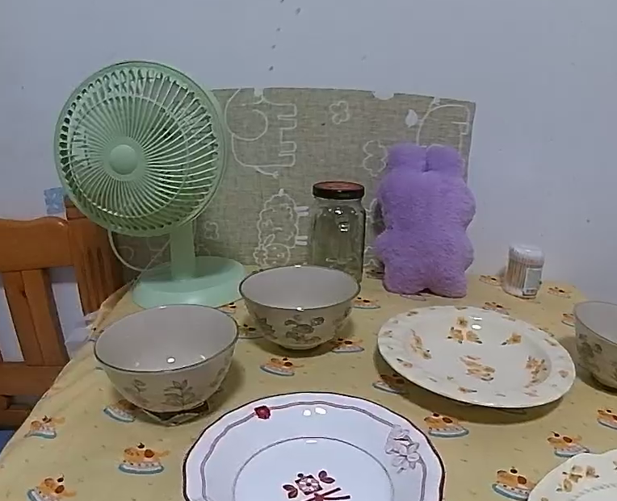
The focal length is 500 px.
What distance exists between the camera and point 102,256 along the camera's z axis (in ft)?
2.51

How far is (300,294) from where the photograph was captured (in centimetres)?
56.9

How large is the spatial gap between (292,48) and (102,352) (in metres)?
0.52

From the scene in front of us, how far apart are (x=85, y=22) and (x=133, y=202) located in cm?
38.1

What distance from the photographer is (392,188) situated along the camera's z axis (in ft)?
2.30

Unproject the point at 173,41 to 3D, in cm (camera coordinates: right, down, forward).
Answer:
(-20.0, -33.2, 69.9)

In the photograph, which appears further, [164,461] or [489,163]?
[489,163]

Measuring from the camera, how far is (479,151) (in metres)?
0.74

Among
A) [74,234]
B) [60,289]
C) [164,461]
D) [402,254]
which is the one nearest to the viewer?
[164,461]

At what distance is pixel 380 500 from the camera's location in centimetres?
30.9

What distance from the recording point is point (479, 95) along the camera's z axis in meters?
0.71

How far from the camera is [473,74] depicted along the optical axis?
2.312ft

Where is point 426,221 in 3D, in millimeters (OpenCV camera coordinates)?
(159, -44, 670)

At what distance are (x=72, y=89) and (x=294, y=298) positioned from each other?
51.4 centimetres

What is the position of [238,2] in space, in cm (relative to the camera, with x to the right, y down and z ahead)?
(-10.2, -38.4, 68.2)

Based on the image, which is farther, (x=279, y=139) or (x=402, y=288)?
(x=279, y=139)

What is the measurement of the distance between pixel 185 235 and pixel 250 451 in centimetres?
38.2

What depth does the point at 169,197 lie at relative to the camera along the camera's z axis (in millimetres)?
549

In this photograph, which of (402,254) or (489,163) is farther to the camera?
(489,163)

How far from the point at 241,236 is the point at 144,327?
0.35 meters

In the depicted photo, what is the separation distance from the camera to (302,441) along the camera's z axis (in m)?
0.37

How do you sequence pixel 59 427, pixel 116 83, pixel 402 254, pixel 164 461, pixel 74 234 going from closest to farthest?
pixel 164 461
pixel 59 427
pixel 116 83
pixel 402 254
pixel 74 234

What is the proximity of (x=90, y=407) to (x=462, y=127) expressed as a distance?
634 mm
